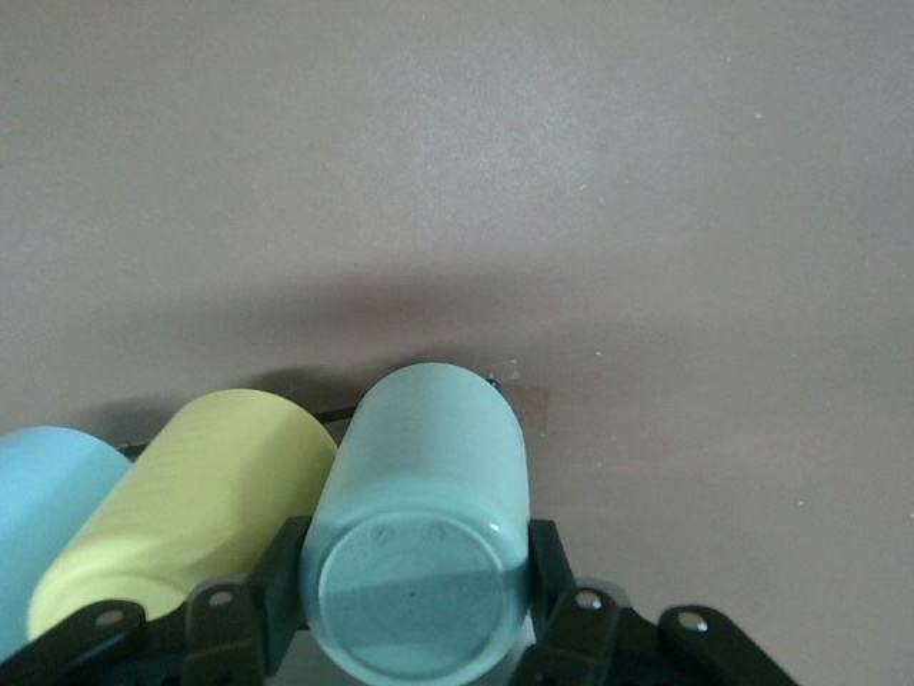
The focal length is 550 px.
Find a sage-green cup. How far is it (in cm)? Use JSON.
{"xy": [422, 516], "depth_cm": 13.2}
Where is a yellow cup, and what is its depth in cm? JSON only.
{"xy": [187, 500], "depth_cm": 15.2}
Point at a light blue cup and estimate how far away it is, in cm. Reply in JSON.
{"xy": [50, 488], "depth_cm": 18.1}
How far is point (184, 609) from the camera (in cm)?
11.8
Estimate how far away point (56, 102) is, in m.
0.251
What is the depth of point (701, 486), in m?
0.303
